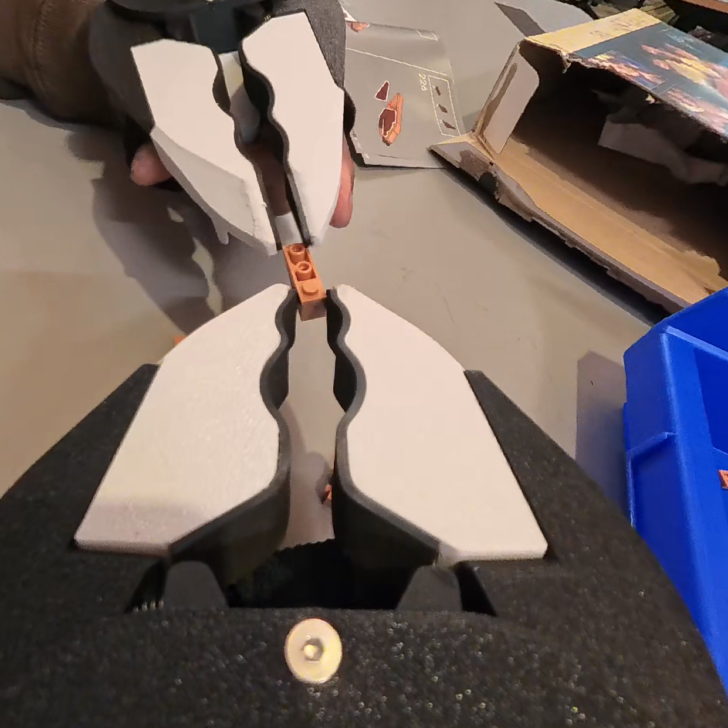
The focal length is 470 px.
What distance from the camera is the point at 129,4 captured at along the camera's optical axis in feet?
0.491

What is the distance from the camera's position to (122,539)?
0.063 m

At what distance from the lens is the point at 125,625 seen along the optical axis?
0.052 metres

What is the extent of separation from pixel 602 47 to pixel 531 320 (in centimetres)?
25.8

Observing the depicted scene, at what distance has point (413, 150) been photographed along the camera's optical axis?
35.0 centimetres

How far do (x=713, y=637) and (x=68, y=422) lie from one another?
21.6 cm

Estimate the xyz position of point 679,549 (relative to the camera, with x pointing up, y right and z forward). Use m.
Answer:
(-0.059, 0.101, 0.174)

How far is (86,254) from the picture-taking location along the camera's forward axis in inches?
8.34

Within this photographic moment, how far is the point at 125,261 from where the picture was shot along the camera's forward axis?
0.710 feet

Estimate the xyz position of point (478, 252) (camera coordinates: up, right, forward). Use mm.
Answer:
(74, 73, 309)

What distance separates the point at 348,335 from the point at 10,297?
0.172 meters

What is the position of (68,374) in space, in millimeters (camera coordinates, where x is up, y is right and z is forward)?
(-3, -119, 179)

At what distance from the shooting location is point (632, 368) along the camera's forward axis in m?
0.241

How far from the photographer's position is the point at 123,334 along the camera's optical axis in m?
0.196

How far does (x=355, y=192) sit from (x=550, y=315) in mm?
144

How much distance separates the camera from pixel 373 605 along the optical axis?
0.569ft

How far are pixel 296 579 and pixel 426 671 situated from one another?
0.419 ft

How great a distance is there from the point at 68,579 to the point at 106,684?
0.054ft
